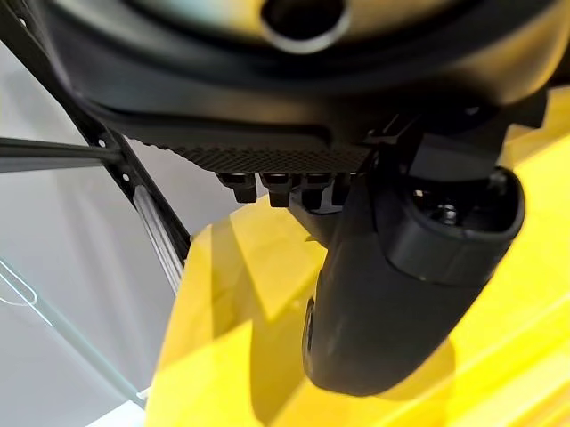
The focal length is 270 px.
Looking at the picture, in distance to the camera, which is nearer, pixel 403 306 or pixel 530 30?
pixel 530 30

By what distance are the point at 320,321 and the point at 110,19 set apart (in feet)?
0.275

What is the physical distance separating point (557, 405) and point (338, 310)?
0.095 metres

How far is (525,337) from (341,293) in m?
0.098

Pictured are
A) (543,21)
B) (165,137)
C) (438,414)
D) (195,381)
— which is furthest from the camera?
(195,381)

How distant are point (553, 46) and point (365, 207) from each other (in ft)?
0.146

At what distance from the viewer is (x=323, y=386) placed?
0.308 feet

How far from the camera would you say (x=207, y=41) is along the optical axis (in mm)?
46

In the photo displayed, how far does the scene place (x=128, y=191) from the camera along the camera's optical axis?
598 millimetres

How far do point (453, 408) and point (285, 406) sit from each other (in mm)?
67

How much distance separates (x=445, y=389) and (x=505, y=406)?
0.020m

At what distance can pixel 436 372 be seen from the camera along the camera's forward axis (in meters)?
0.114

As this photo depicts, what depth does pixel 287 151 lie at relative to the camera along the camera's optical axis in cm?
7.2

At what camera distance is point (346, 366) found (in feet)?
0.270

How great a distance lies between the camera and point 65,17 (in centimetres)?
4.1

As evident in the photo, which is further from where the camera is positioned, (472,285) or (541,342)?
(541,342)

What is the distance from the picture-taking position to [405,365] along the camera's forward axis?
7.5 centimetres

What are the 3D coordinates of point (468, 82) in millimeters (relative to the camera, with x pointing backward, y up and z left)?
(-48, 26, -30)

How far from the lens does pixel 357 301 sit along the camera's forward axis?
0.072m

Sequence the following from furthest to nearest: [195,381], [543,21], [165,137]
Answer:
1. [195,381]
2. [165,137]
3. [543,21]

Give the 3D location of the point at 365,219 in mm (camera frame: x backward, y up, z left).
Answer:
(-65, 1, -16)

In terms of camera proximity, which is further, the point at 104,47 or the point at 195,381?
the point at 195,381

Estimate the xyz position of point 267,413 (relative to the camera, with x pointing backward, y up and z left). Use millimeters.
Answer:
(-120, -83, 13)
